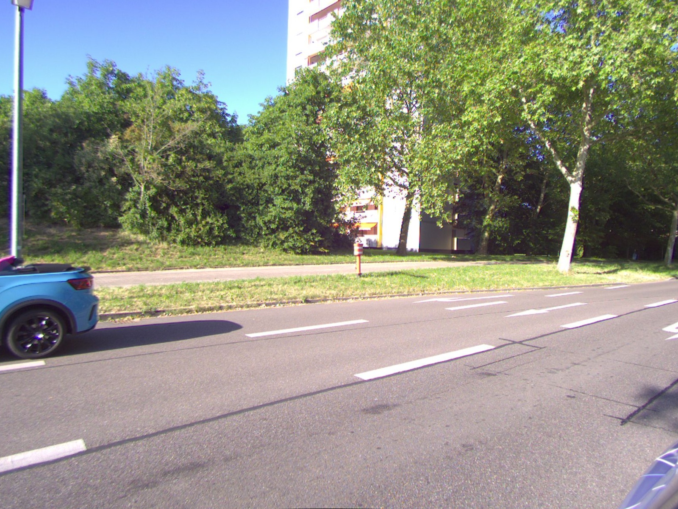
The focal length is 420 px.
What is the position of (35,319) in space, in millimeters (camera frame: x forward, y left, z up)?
(5719, 4166, -861)

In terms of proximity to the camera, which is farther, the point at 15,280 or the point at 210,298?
the point at 210,298

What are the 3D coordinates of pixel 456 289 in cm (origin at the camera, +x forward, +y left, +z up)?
(1534, -424, -120)

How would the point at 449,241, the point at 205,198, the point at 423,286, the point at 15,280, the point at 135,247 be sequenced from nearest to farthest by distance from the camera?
the point at 15,280 < the point at 423,286 < the point at 135,247 < the point at 205,198 < the point at 449,241

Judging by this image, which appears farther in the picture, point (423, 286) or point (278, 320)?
point (423, 286)

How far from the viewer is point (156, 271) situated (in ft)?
50.7

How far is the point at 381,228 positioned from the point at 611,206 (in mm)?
27184

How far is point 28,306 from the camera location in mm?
5630

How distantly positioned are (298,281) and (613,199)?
42.9m

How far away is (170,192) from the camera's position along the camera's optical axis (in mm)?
19557

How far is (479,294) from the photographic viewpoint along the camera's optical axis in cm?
1442

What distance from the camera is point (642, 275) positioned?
25102 mm

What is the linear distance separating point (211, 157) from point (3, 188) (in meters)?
9.32

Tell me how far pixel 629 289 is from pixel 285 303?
48.3ft

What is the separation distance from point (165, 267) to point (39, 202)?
674 centimetres

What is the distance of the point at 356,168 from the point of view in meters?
21.2

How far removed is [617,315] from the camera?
10.6 metres

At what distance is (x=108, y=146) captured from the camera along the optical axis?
18.9 metres

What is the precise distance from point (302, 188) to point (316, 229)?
7.68 ft

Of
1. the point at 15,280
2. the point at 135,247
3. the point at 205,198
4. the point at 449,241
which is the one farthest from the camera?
the point at 449,241

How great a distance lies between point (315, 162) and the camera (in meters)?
23.1

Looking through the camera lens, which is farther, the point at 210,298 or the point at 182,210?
the point at 182,210

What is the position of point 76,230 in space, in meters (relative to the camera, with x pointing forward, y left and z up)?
(17.84, 11.25, 1.01)
